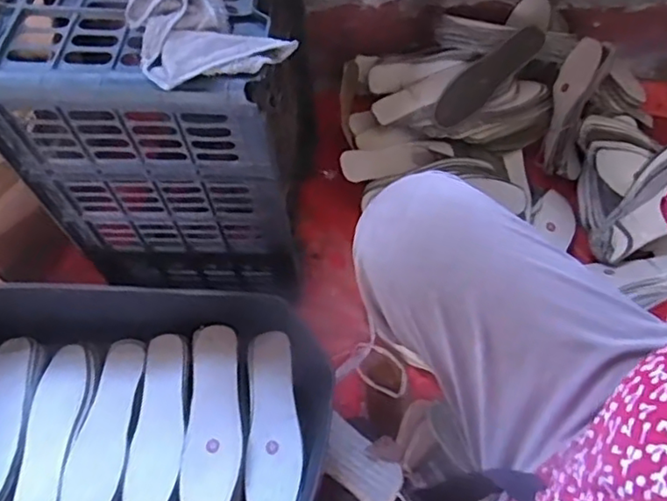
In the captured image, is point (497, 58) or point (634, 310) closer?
point (634, 310)

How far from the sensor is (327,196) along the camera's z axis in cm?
98.5

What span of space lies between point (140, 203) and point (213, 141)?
163 mm

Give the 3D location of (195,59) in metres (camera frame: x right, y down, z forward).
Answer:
(-0.119, -0.166, 0.506)

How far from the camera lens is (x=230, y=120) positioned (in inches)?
21.87

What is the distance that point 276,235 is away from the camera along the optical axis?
764 mm

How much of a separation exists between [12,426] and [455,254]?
2.170 feet

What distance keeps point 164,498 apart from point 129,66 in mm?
517

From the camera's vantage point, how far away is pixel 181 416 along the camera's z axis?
81.9 centimetres

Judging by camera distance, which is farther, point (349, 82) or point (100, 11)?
point (349, 82)

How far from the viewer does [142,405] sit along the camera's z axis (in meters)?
0.831

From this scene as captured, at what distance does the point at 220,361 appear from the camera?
2.706 feet

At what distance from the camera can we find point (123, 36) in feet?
1.823

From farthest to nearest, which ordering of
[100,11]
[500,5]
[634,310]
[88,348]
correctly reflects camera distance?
[500,5], [88,348], [100,11], [634,310]

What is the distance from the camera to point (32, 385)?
85.2 centimetres

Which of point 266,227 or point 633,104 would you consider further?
point 633,104

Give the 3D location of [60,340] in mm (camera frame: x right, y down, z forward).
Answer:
(-383, 121, 884)

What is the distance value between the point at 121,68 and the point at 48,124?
4.13 inches

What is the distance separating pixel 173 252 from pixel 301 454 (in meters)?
0.304

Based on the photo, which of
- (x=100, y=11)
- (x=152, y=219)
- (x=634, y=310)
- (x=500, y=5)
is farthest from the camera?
(x=500, y=5)

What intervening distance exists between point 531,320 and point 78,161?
47.4 centimetres

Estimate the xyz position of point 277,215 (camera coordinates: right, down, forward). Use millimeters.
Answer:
(-66, -45, 721)

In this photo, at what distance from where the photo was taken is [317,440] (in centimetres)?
79.1
